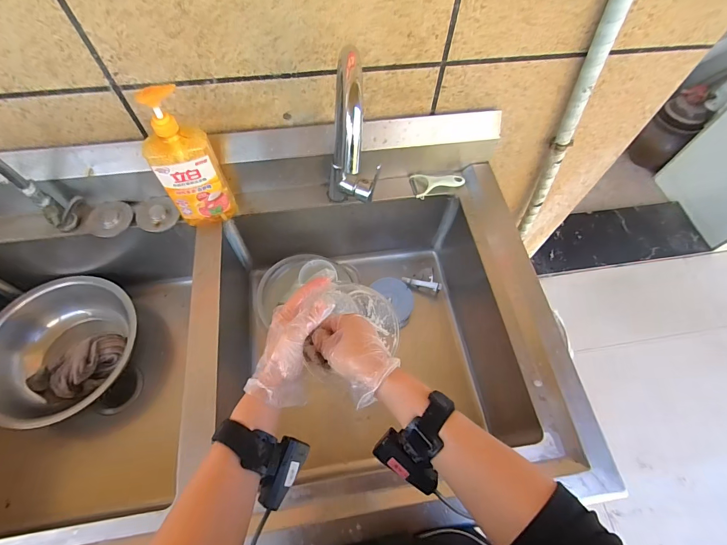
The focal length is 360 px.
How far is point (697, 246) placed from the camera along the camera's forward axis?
1494 millimetres

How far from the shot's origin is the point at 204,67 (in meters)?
0.587

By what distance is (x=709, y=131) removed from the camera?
147.3 centimetres

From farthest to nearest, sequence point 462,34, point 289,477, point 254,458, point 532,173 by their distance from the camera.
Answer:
point 532,173 → point 462,34 → point 289,477 → point 254,458

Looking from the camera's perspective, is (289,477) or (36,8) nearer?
(289,477)

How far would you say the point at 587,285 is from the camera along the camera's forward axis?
153.5cm

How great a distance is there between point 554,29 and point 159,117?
666 millimetres

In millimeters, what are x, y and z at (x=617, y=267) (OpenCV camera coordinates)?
(1057, -21, 1512)

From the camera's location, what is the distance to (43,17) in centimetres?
49.4

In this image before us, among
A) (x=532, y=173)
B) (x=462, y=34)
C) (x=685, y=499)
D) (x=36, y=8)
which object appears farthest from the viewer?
(x=685, y=499)

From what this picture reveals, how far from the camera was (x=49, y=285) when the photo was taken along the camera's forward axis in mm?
811

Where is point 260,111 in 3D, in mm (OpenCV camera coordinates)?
(-191, -297, 670)

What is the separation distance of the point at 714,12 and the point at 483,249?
548 mm

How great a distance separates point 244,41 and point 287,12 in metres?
0.082

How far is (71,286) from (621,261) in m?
1.861

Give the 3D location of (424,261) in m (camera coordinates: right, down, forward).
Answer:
(0.164, -0.029, 0.969)

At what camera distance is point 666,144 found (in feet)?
5.244

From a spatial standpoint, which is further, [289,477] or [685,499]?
[685,499]

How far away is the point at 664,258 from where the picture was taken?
149.2cm

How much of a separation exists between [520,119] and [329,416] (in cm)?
77.2

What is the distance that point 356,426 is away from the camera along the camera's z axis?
32.15 inches

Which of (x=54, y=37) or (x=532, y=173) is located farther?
(x=532, y=173)

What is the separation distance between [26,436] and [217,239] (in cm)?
57.5
